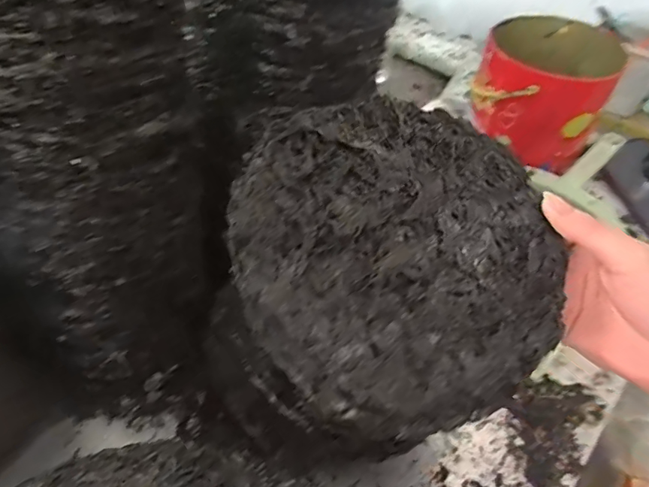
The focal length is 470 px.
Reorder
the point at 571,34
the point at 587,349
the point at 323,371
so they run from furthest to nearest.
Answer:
the point at 571,34 → the point at 587,349 → the point at 323,371

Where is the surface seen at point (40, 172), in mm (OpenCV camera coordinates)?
(-194, -49, 313)

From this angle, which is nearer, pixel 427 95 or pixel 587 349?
pixel 587 349

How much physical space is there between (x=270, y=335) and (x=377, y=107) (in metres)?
0.163

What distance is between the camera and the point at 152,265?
0.420 m

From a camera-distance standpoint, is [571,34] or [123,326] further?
[571,34]

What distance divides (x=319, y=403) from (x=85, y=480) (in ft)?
0.486

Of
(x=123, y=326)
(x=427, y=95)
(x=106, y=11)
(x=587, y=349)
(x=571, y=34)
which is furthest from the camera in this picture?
(x=427, y=95)

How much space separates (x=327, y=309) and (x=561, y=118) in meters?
0.466

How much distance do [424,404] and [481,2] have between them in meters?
1.189

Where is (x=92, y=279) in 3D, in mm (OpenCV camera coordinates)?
(-192, 30, 382)

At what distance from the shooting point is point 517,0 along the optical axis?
104.1cm

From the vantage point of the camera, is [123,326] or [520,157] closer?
[123,326]

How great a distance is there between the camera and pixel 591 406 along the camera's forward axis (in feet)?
1.694

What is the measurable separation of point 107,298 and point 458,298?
30.4 cm

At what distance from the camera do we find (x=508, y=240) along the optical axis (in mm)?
291

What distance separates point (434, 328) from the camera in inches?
10.47

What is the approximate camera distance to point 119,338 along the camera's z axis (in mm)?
436

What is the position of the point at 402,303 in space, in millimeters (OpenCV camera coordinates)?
(43, 33, 265)

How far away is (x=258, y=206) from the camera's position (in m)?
0.261

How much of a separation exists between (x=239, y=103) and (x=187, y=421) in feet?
1.086

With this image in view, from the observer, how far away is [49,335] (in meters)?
0.445

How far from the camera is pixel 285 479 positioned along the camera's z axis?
0.456m
